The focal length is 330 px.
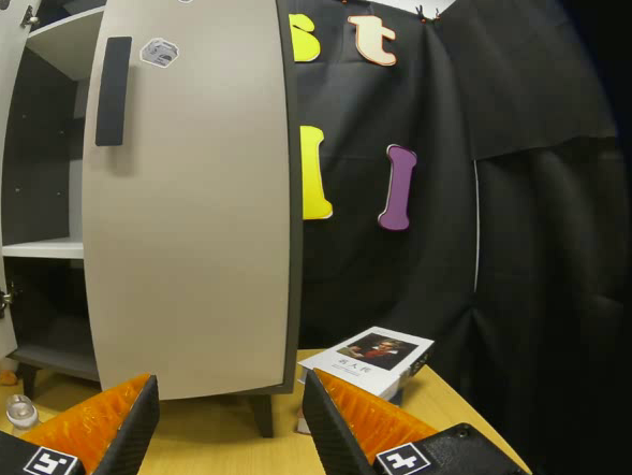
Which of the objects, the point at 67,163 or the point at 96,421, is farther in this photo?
the point at 67,163

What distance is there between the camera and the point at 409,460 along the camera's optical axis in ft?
0.23

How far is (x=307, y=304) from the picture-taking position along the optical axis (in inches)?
33.86

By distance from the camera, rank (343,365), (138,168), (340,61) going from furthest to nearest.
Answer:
(340,61) → (343,365) → (138,168)

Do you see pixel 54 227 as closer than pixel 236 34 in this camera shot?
No

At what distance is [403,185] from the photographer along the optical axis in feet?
3.02

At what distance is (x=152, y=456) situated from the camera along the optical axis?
10.94 inches

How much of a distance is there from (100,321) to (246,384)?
0.18 meters

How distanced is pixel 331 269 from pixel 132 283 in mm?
633

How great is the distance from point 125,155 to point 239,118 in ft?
0.42

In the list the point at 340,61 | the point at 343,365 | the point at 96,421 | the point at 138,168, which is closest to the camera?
the point at 96,421

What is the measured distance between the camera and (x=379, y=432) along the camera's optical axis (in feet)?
0.31

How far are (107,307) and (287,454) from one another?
0.30 m

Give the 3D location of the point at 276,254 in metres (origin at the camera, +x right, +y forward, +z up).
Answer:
(-0.042, 0.341, -0.020)

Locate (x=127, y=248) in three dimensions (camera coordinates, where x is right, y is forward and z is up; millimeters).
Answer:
(-181, 277, -10)

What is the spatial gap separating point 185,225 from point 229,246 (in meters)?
0.05

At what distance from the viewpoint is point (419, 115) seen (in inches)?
36.83

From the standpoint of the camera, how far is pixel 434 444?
0.08m

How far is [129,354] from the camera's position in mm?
277

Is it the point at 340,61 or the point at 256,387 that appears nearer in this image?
the point at 256,387

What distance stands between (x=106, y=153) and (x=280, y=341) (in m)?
0.30

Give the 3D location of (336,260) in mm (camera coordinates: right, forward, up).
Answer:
(56, 874, -68)

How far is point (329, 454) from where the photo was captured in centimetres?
9.7
